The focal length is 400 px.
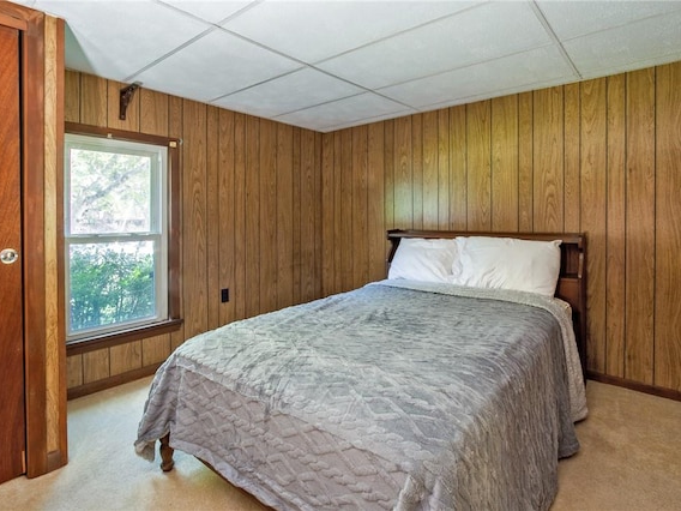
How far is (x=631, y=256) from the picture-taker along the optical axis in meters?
2.55

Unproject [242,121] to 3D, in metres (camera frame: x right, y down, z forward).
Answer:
(-0.86, -1.18, 3.56)

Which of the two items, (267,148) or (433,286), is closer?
(433,286)

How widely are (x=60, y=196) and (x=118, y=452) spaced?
1.29 meters

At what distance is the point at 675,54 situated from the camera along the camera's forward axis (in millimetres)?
2227

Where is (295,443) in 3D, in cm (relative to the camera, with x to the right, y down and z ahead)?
(-14, 60, 129)

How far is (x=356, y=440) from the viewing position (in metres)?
1.12

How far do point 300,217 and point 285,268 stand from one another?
0.55m

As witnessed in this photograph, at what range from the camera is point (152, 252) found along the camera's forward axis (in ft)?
10.2

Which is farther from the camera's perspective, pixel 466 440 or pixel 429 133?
pixel 429 133

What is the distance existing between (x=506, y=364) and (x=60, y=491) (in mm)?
1945

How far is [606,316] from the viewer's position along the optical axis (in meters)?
2.67

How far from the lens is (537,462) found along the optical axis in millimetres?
1485

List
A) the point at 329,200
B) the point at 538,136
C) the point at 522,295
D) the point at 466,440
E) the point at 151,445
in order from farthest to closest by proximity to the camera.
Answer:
1. the point at 329,200
2. the point at 538,136
3. the point at 522,295
4. the point at 151,445
5. the point at 466,440

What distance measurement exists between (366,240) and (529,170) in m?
1.64

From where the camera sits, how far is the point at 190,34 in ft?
6.81

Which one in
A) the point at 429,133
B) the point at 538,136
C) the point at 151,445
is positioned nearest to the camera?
the point at 151,445

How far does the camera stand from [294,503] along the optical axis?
1.29 metres

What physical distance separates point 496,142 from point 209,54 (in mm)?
2146

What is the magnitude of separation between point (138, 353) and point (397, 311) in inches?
79.0

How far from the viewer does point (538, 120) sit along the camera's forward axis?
113 inches

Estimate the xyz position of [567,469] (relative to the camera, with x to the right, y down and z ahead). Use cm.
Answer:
(105, 99, 179)

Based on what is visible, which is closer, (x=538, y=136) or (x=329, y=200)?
(x=538, y=136)
